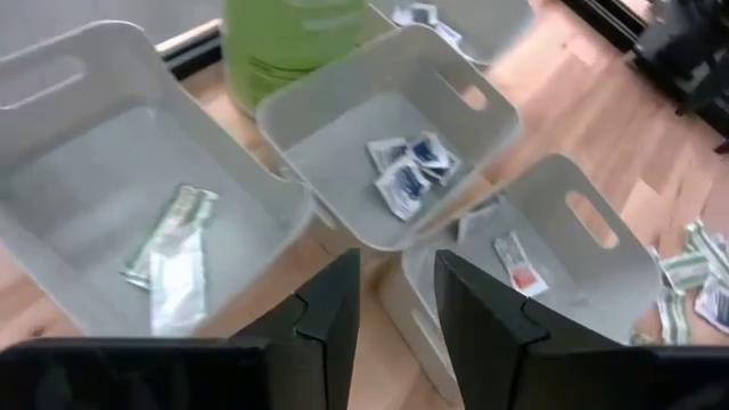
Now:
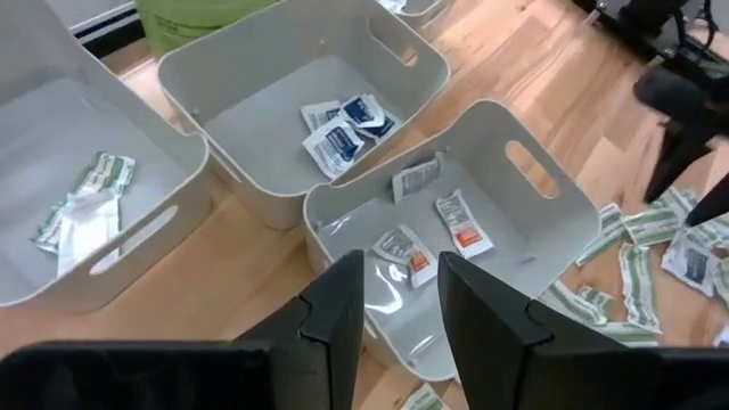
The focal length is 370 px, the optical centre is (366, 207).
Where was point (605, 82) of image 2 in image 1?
[641, 124]
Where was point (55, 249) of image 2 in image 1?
[146, 284]
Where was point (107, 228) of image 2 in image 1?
[193, 263]
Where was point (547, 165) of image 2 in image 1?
[607, 216]
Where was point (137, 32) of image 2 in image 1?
[215, 56]
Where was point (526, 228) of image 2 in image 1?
[578, 272]
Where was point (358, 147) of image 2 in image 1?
[424, 186]
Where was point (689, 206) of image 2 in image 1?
[718, 251]
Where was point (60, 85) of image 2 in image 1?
[140, 113]
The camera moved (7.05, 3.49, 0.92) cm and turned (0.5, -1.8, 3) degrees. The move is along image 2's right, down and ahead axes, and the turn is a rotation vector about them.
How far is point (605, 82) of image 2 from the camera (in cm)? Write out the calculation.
In image 1: (641, 124)
Lens distortion: small
Without the rotation = (641, 124) rotated by (-0.5, 1.8, -3) degrees = (654, 111)
Shift in x = 654 - 605 = 49 px
Pixels from centre = 654 - 366 = 288 px
Depth = (focal length · move right - pixels from centre · move ahead) / shift = (370 · 7.05 - 288 · 0.92) / 49 = (2608.5 - 264.96) / 49 = 2343.54 / 49 = 47.8 cm
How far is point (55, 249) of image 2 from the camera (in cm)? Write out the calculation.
In image 1: (146, 284)
Lens distortion: small
Without the rotation = (146, 284) rotated by (-0.5, 1.8, -3) degrees = (165, 297)
Shift in x = 165 - 55 = 110 px
Pixels from centre = 165 - 366 = -201 px
Depth = (focal length · move right - pixels from centre · move ahead) / shift = (370 · 7.05 - (-201) · 0.92) / 110 = (2608.5 - (-184.92)) / 110 = 2793.42 / 110 = 25.4 cm
